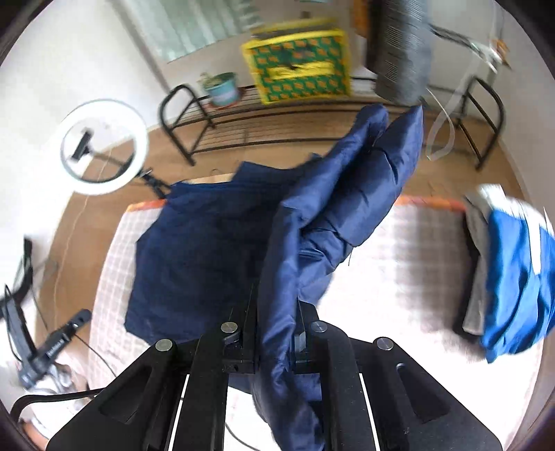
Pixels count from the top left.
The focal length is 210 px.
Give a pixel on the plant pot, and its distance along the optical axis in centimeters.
[222, 90], 70 centimeters
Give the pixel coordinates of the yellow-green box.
[302, 66]
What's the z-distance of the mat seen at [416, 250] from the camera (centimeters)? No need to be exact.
28 centimeters
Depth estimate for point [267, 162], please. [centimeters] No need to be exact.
88 centimeters
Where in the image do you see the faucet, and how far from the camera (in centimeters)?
not in frame
